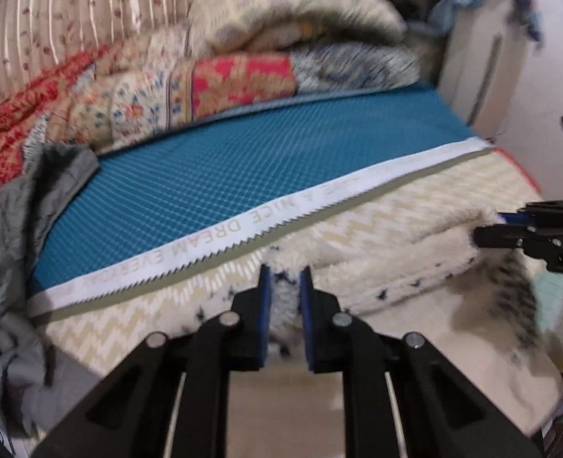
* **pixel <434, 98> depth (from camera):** 0.57 metres
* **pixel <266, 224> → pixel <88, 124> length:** 0.45 metres
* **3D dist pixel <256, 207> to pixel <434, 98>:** 0.70 metres
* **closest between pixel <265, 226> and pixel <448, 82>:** pixel <265, 226>
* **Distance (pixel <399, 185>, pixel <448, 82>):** 0.68 metres
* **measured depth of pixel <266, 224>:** 0.31 metres
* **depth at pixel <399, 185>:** 0.35 metres
